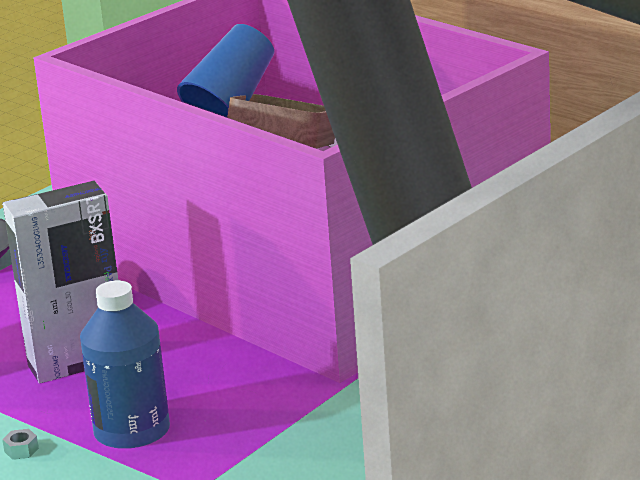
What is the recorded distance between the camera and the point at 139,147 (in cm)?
185.5

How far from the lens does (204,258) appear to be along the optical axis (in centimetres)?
184.6

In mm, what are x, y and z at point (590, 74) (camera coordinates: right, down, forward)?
(287, -176, 2101)

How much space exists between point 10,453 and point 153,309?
273 millimetres

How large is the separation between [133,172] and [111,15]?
1564mm

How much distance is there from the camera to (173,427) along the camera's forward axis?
1.72 m

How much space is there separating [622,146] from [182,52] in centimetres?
93.5

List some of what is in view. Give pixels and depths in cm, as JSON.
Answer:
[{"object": "tray", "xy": [284, 119], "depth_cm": 183.8}, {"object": "bottle", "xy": [124, 371], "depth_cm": 165.9}]

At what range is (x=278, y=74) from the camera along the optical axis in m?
2.13

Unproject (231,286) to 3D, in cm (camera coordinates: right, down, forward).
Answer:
(-8.2, 4.3, 183.1)

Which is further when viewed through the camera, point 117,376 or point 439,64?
point 439,64

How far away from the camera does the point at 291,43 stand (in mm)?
2095

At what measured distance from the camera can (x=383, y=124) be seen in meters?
1.33

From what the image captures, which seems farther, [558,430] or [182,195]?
[182,195]

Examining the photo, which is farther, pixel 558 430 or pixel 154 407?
pixel 154 407

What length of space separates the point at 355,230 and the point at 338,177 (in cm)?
5.9

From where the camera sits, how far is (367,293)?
3.444 feet

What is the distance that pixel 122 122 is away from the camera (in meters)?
1.86
